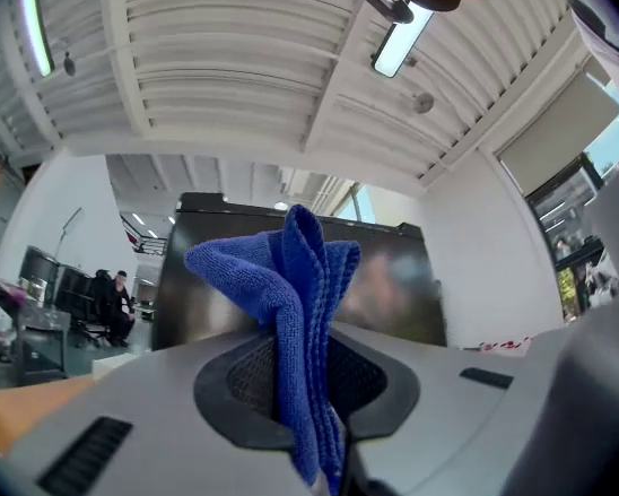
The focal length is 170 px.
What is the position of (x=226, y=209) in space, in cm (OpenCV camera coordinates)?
(-9.9, -4.6, 18.9)

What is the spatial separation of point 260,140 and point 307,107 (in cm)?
60.7

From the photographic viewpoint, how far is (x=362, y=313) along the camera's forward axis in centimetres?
19.4

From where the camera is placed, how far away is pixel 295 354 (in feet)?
0.27

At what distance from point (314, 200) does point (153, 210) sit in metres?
6.54

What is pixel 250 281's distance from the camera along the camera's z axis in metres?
0.09

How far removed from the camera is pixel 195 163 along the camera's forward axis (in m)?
5.10

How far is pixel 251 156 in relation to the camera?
1653 millimetres

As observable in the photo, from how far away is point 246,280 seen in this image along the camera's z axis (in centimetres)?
8.9

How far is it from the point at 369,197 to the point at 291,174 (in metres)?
2.95

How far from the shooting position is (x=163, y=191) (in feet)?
17.67

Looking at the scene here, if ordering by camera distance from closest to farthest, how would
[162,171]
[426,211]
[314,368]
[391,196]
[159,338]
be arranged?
[314,368] < [159,338] < [426,211] < [391,196] < [162,171]

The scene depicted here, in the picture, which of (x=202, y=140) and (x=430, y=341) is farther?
(x=202, y=140)

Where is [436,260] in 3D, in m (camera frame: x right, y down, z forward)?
(1.834, 0.197, 2.176)

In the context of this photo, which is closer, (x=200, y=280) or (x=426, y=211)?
(x=200, y=280)

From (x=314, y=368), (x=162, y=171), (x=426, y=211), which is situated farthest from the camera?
(x=162, y=171)

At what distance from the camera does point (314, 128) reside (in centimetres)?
146.1

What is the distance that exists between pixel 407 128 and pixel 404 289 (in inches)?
88.14

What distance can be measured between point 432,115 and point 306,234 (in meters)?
2.47

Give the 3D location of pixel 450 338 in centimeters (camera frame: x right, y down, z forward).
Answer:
(185.6, 121.1, 178.1)

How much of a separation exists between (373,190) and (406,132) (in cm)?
202.8

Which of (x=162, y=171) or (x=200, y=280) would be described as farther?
(x=162, y=171)

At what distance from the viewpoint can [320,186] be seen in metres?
6.09
